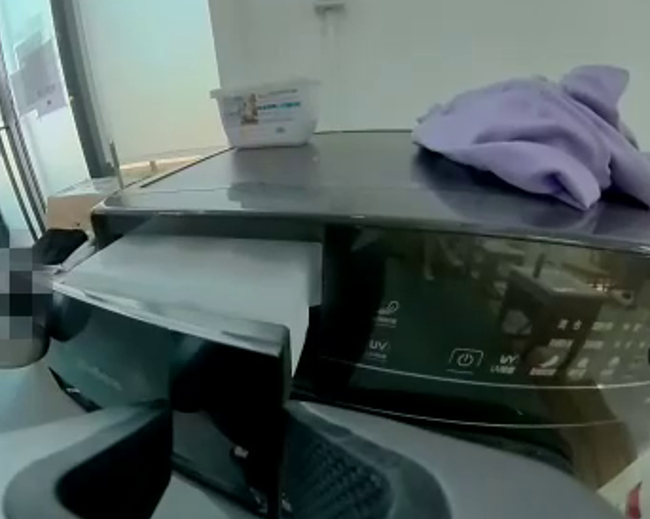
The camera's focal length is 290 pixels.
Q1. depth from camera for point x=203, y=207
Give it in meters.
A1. 0.163

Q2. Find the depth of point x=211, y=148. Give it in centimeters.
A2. 118.9

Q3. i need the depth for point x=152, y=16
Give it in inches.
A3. 35.1

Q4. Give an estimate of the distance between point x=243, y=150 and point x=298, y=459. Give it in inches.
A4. 15.6

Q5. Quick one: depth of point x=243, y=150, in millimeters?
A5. 393

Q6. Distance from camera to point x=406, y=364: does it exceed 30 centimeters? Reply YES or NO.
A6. NO

